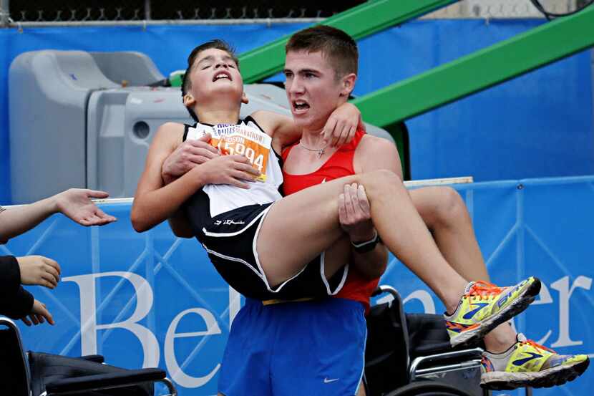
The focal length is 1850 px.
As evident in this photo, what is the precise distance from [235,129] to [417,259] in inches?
42.1

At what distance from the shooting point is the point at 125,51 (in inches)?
611

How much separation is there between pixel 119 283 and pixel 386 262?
113 inches

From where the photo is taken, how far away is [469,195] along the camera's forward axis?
9180 mm

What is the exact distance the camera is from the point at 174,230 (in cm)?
620

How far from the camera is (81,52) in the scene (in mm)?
14195

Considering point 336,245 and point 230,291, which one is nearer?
point 336,245

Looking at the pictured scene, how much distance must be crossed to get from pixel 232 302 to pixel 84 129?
419 cm

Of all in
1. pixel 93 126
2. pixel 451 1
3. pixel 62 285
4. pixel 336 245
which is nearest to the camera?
pixel 336 245

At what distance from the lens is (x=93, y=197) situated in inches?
254

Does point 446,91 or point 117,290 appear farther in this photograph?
point 446,91

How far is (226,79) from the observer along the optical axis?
6207mm

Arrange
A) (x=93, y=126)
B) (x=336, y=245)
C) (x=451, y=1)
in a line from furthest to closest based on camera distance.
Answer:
(x=451, y=1), (x=93, y=126), (x=336, y=245)

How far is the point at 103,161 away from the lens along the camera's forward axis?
12.4 metres

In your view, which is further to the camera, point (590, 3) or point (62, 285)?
point (590, 3)

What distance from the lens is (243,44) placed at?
15.9 m

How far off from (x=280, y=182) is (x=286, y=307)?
46 centimetres

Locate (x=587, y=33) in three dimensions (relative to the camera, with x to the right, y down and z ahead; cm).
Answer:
(220, -125, 1409)

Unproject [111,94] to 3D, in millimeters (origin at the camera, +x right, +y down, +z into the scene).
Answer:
(-1245, -696, 12437)

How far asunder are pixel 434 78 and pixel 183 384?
18.9 feet

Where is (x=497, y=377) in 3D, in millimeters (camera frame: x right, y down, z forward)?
(580, 517, 5355)

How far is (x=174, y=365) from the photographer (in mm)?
8625

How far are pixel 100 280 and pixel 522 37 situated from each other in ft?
21.7
